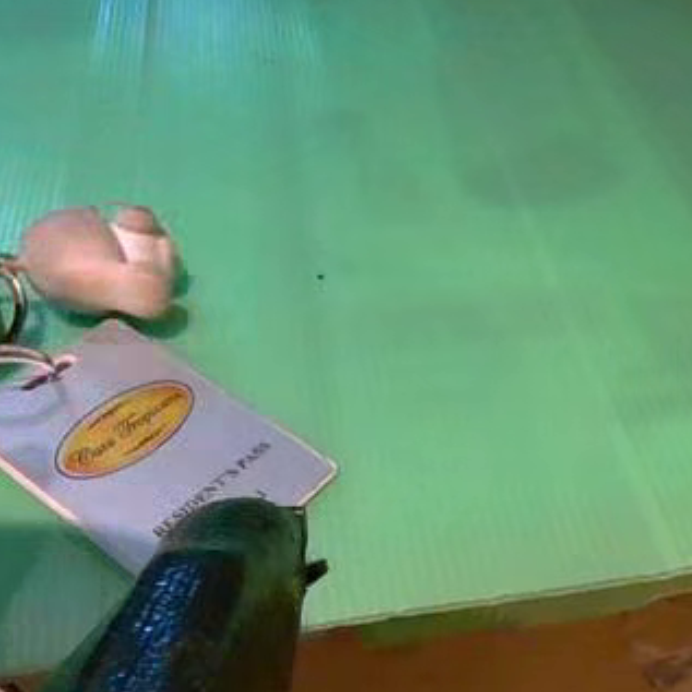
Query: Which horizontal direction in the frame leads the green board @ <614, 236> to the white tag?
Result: left
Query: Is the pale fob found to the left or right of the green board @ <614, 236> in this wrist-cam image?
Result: left
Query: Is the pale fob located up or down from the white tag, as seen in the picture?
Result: up
